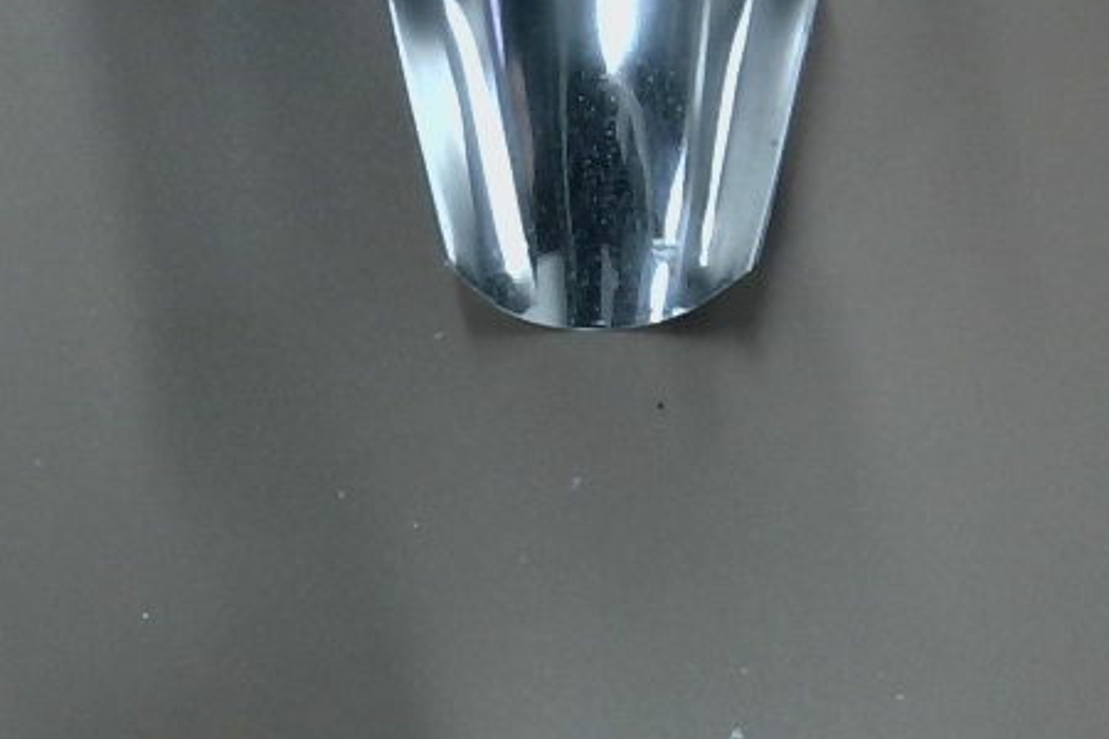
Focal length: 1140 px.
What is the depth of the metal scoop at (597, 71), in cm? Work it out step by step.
Physical size ≈ 8.5 cm
Opposite edges: (405, 71), (799, 71)
Apparent size = 799 - 405 = 394 px
Depth = focal length × physical size / apparent size = 1140 × 8.5 / 394 = 24.6 cm
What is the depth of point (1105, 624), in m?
0.272
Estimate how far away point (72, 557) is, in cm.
27.2
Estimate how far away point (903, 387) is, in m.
0.273
